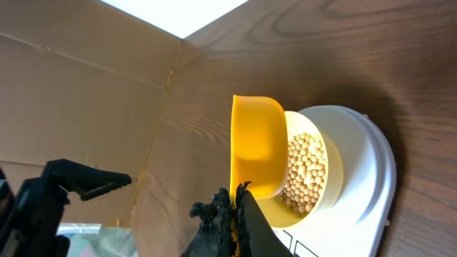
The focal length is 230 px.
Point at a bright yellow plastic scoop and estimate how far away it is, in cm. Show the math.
Pixel: (259, 128)
Opposite edges: (258, 197), (260, 96)
Apparent size = sqrt((260 - 258)^2 + (197 - 96)^2) = 101 px
Real size ≈ 5.9 cm
Distance = focal length * real size / apparent size = 230 * 5.9 / 101 = 13.4 cm
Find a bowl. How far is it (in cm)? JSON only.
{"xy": [283, 220], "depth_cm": 24.0}
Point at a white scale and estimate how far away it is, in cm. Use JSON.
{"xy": [340, 234], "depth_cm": 22.7}
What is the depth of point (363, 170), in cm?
21.0
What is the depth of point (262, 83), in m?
0.431
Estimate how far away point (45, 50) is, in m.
0.752
